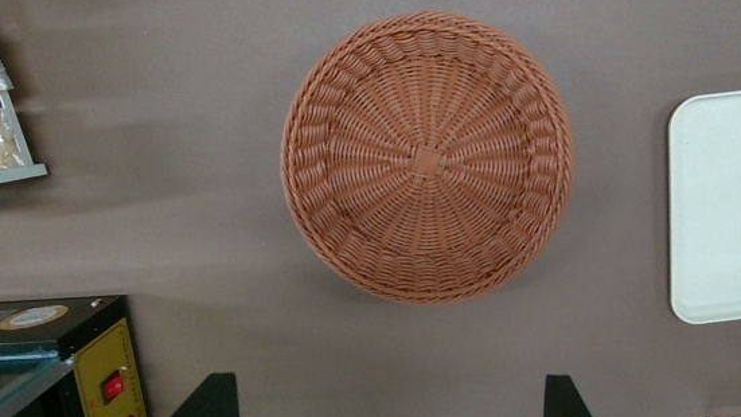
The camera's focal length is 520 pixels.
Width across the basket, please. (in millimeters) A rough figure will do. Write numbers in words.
Two hundred eighty-eight millimetres
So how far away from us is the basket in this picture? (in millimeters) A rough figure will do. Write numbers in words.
Five hundred sixty millimetres
